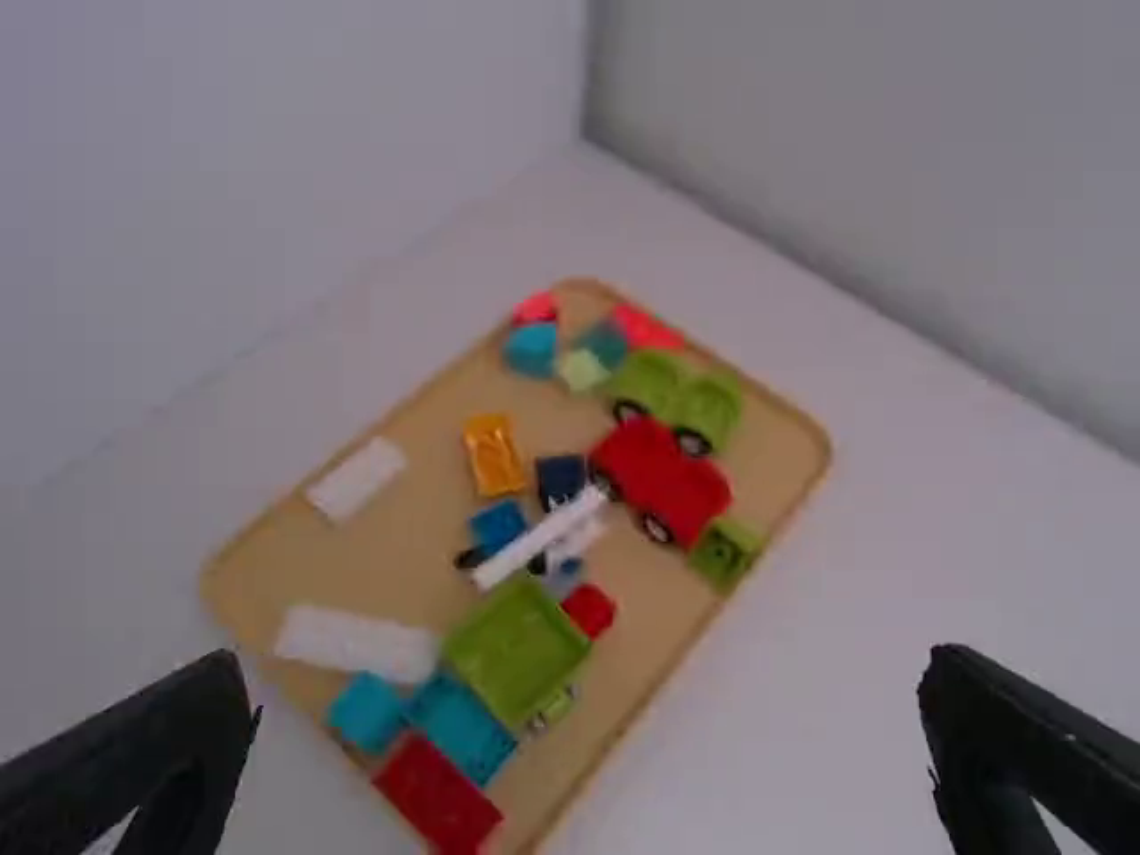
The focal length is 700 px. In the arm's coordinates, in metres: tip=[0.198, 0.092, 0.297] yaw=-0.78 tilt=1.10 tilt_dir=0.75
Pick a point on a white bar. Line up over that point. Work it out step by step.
White bar: at (540, 540)
Where the gripper would land: below the picture
Offset right in the picture: about -0.007 m
Offset up in the picture: about 0.172 m
Picture right, in the arm's axes = (cos(yaw), sin(yaw)) = (cos(-0.78), sin(-0.78)) = (0.711, -0.703)
Picture up, in the arm's axes = (-sin(yaw), cos(yaw)) = (0.703, 0.711)
Move = offset right * picture right + offset up * picture up = -0.007 * (0.711, -0.703) + 0.172 * (0.703, 0.711) = (0.116, 0.127) m
Goal = tip + move = (0.198, 0.092) + (0.116, 0.127) = (0.314, 0.219) m
Length of the move = sqrt(0.116^2 + 0.127^2) = 0.172 m
Lined up already (within 0.02 m)? 0.172 >= 0.02, so no
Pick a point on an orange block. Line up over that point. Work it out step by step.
Orange block: at (492, 456)
Where the gripper would land: below the picture
Offset right in the picture: about -0.042 m
Offset up in the picture: about 0.243 m
Picture right, in the arm's axes = (cos(yaw), sin(yaw)) = (cos(-0.78), sin(-0.78)) = (0.711, -0.703)
Picture up, in the arm's axes = (-sin(yaw), cos(yaw)) = (0.703, 0.711)
Move = offset right * picture right + offset up * picture up = -0.042 * (0.711, -0.703) + 0.243 * (0.703, 0.711) = (0.141, 0.202) m
Goal = tip + move = (0.198, 0.092) + (0.141, 0.202) = (0.339, 0.294) m
Length of the move = sqrt(0.141^2 + 0.202^2) = 0.246 m
Lined up already (within 0.02 m)? 0.246 >= 0.02, so no
